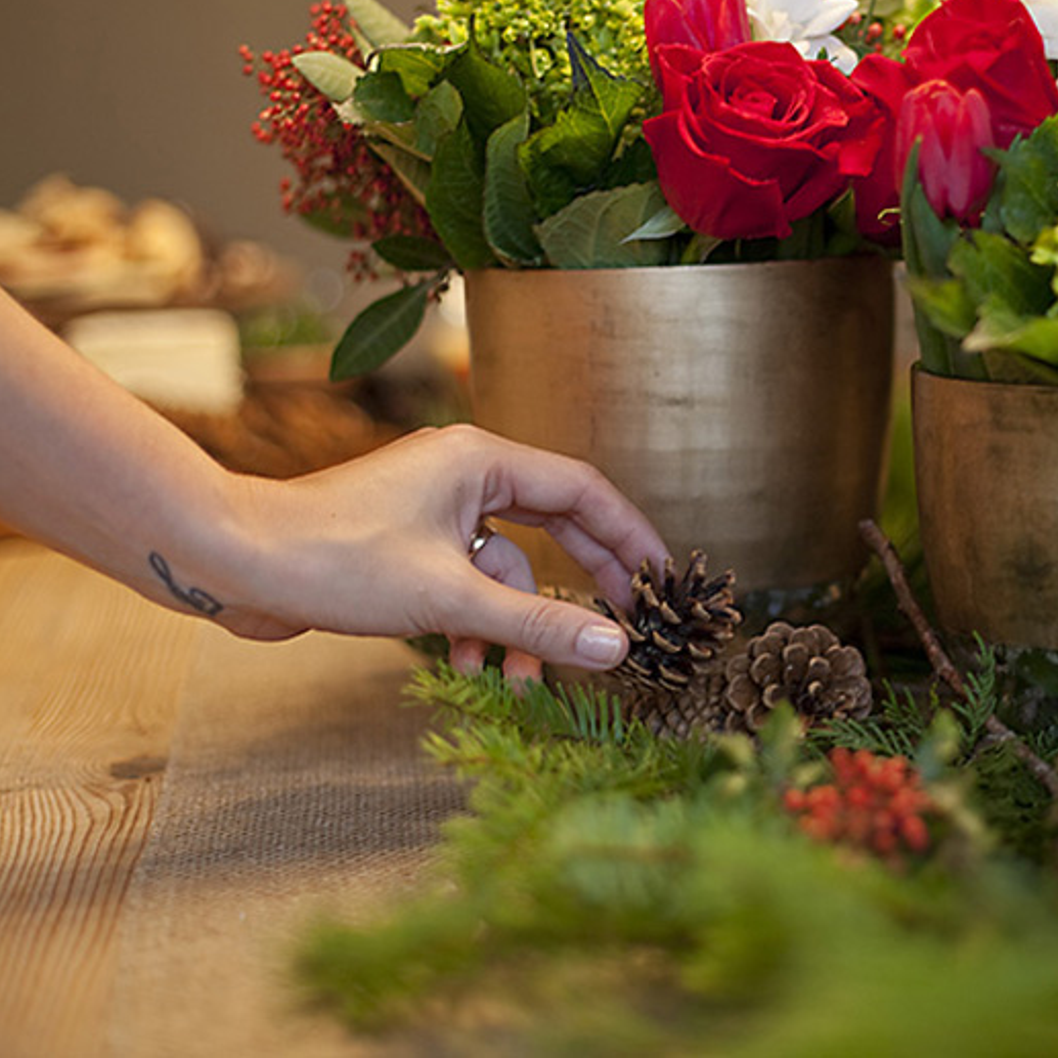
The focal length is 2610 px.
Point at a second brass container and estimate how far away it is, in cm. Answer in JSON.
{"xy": [700, 402], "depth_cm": 91.7}
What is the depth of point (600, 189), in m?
0.93
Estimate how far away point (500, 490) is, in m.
0.91
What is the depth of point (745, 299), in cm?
91.2
